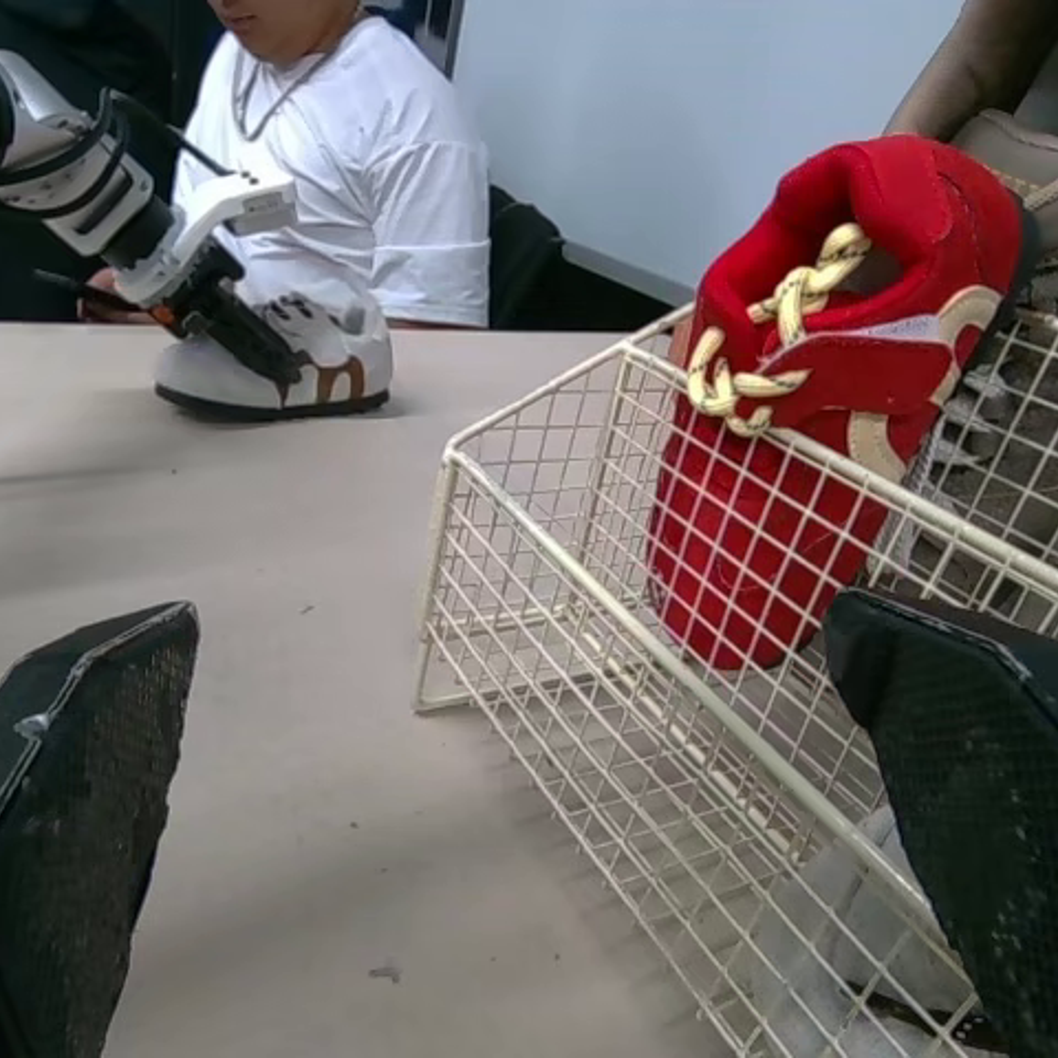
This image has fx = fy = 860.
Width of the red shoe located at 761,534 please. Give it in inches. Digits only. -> 2.8
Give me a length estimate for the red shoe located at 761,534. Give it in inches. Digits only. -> 6.1
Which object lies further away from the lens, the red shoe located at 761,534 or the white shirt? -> white shirt
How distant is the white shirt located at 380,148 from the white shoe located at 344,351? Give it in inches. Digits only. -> 20.1
